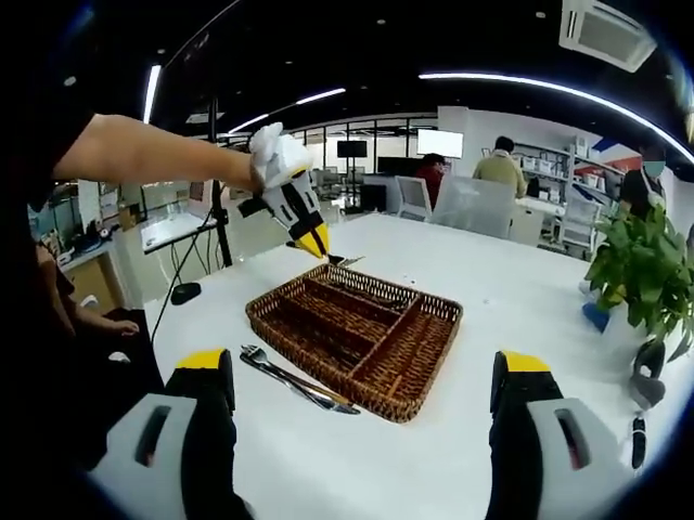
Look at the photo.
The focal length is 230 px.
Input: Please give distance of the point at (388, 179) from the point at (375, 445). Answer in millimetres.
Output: 4733 millimetres
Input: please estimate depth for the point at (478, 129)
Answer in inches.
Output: 161 inches
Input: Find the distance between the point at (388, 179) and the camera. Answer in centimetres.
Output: 456 centimetres
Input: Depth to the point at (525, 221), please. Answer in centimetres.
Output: 229 centimetres
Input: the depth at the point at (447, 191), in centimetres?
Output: 125 centimetres
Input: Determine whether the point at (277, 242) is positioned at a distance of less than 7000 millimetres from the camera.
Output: Yes
